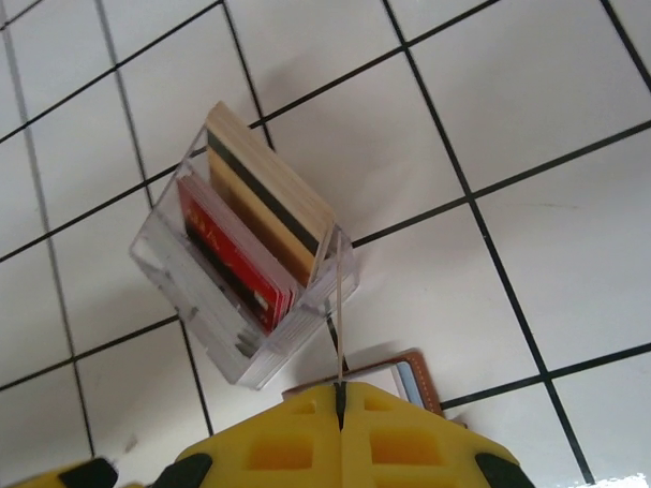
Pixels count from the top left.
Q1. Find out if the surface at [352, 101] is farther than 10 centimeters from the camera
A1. Yes

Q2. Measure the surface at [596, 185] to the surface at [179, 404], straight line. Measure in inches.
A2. 11.0 inches

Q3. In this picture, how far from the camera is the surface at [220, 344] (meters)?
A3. 0.217 meters

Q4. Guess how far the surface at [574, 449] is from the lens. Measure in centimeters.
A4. 20.1 centimeters

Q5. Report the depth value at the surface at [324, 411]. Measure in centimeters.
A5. 7.6 centimeters

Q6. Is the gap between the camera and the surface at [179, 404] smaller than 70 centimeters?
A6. Yes

